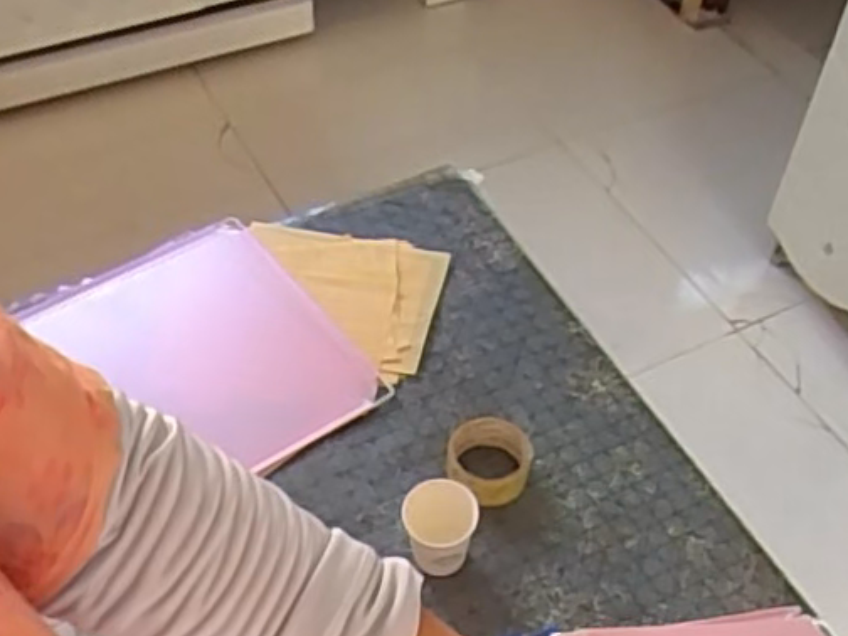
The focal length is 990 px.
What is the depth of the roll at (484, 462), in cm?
105.7
